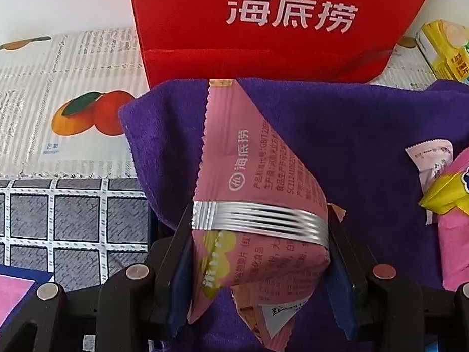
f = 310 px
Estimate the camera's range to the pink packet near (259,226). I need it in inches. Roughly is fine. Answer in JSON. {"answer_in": 3}
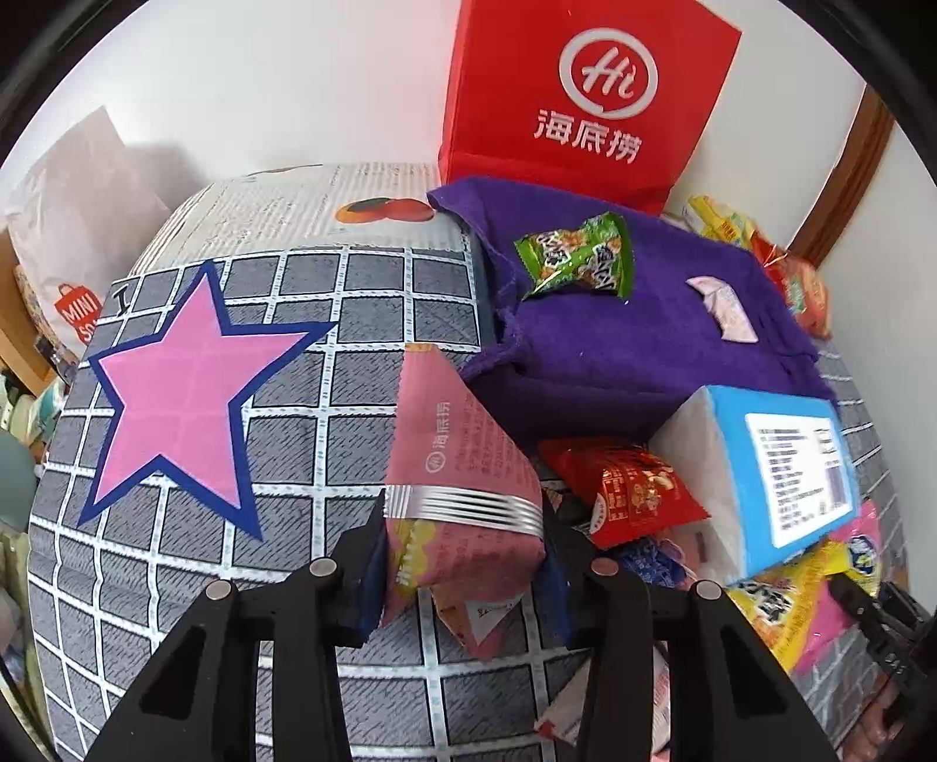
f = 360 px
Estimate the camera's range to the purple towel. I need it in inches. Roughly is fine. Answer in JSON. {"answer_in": 8}
